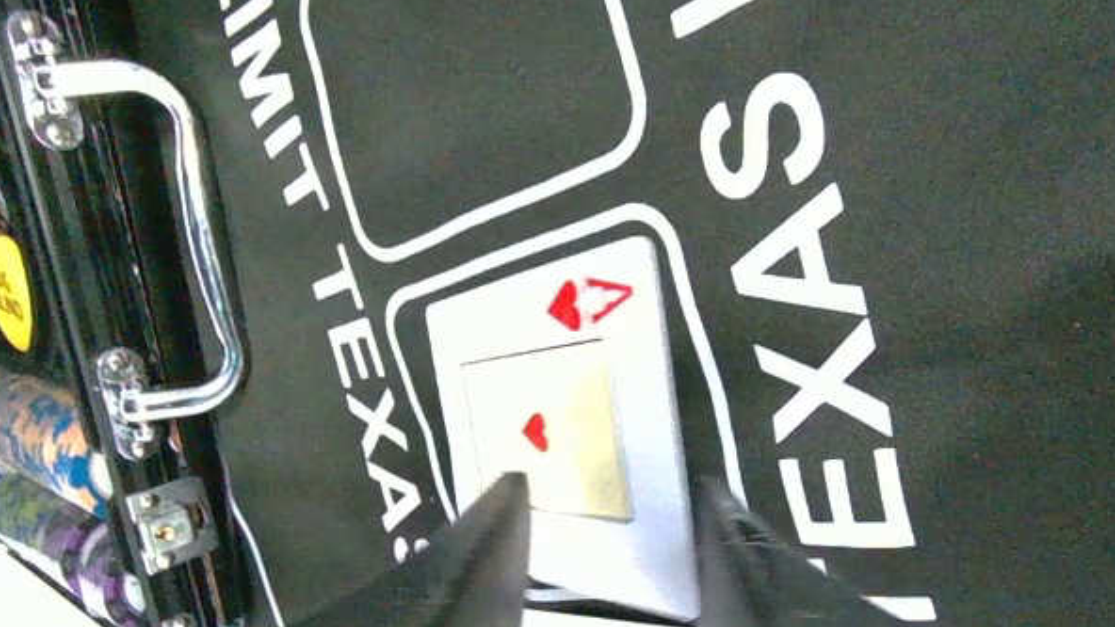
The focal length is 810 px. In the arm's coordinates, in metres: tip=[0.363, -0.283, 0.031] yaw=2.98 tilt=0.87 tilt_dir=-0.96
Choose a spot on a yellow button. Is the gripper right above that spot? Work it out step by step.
Yellow button: pixel (2, 273)
Going straight down, the gripper lands at: (662, 460)
Gap right in the picture: about -0.329 m
Gap up in the picture: about 0.010 m
Picture right, in the arm's axes = (cos(yaw), sin(yaw)) = (cos(2.98), sin(2.98)) = (-0.987, 0.161)
Picture up, in the arm's axes = (-sin(yaw), cos(yaw)) = (-0.161, -0.987)
Move = gap right * picture right + gap up * picture up = -0.329 * (-0.987, 0.161) + 0.010 * (-0.161, -0.987) = (0.323, -0.063) m
Goal = tip + move = (0.363, -0.283) + (0.323, -0.063) = (0.686, -0.346) m
Length of the move = sqrt(0.323^2 + (-0.063)^2) = 0.329 m
Lined up (within 0.02 m)? 0.329 >= 0.02, so no
